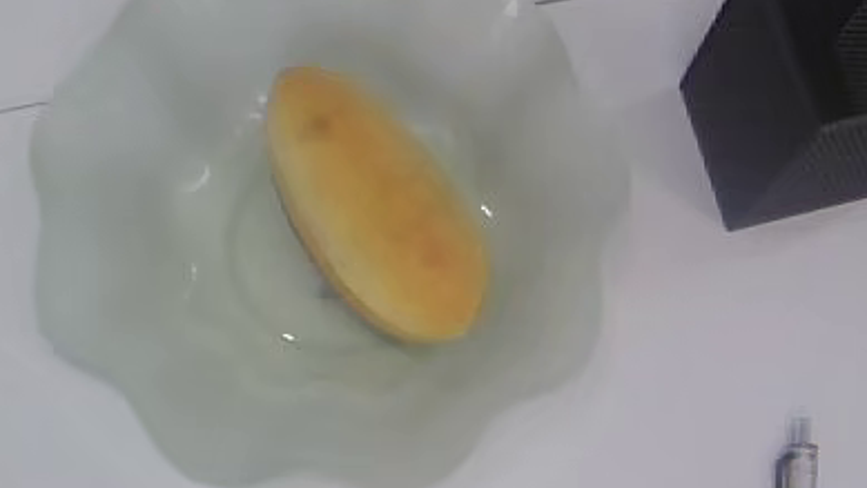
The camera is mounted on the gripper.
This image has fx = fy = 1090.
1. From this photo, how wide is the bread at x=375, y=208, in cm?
5.7 cm
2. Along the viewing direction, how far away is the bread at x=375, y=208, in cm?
39.1 cm
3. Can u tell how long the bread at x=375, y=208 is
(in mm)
118 mm
